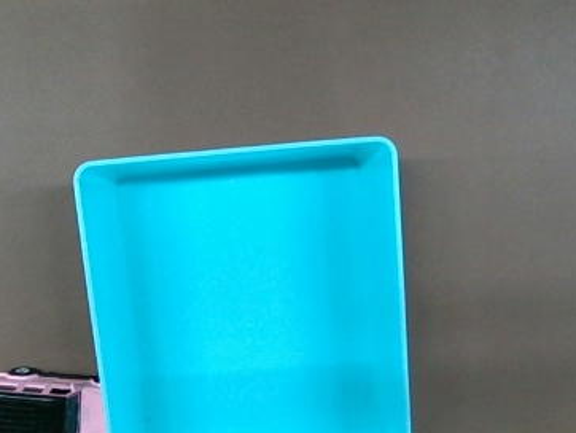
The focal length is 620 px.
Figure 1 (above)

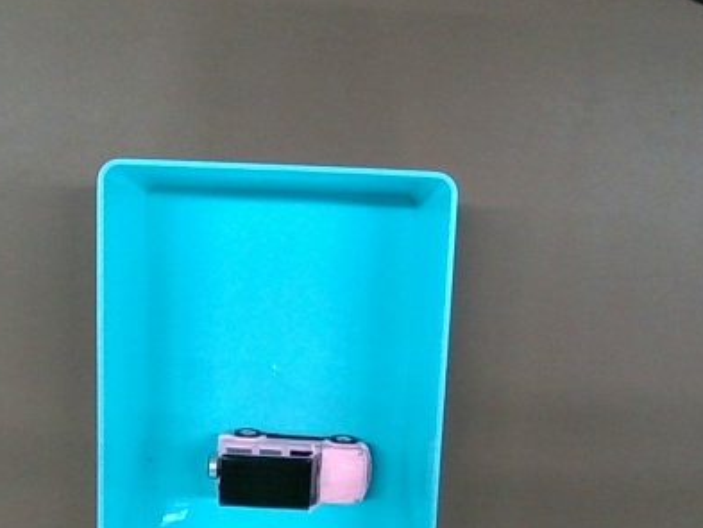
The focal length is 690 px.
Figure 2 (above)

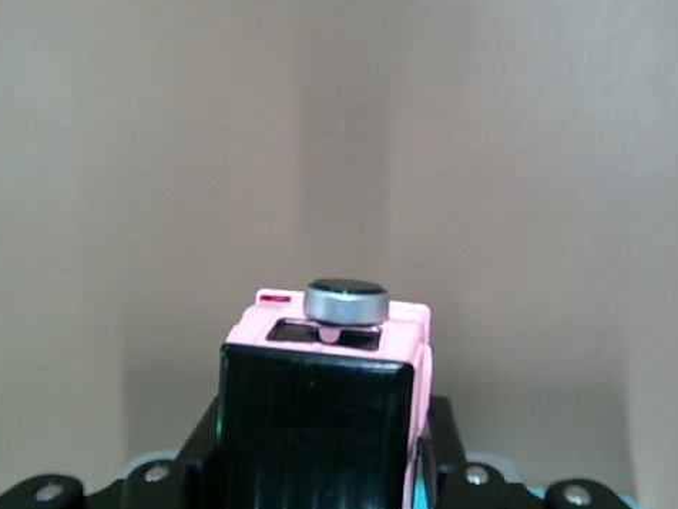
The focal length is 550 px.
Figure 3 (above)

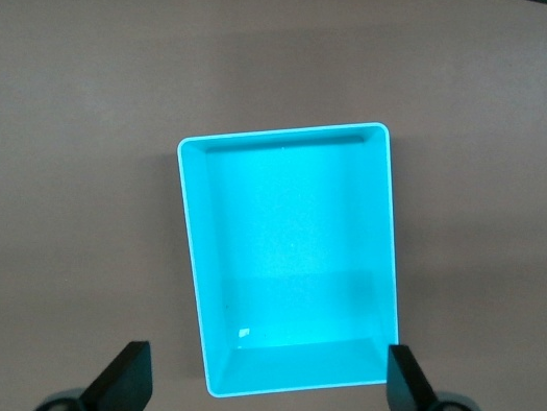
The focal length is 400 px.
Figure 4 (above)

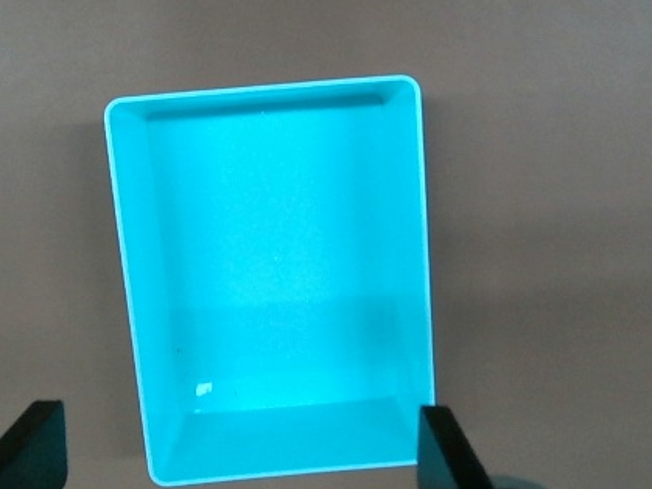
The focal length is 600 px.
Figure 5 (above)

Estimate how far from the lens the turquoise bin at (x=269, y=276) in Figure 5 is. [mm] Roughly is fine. It's 575 millimetres away.
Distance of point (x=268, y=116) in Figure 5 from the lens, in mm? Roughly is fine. Its depth is about 546 millimetres.
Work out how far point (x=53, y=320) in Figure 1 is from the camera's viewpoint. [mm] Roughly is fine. Around 555 millimetres.
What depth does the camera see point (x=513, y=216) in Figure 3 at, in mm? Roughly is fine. Around 312 millimetres.
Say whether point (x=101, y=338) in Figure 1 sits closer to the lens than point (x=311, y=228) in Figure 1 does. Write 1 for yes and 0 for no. 1
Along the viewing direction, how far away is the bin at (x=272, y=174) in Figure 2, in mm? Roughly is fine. Estimated at 486 millimetres.
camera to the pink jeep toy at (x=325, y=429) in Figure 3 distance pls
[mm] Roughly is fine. Maybe 132 millimetres.
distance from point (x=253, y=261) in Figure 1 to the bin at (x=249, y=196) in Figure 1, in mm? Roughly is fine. I get 60 millimetres.
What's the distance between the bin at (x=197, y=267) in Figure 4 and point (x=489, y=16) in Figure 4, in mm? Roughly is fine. My estimate is 501 millimetres.
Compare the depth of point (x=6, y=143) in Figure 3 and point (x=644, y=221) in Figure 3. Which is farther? Point (x=6, y=143) in Figure 3 sits farther back.
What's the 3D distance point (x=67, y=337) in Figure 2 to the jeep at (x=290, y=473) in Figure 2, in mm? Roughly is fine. Roughly 216 millimetres.
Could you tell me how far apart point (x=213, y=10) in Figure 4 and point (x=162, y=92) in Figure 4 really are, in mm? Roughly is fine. The distance is about 127 millimetres.
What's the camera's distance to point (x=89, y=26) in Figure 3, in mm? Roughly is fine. That's 376 millimetres.
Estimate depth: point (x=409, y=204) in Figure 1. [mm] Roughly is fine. Approximately 570 millimetres.
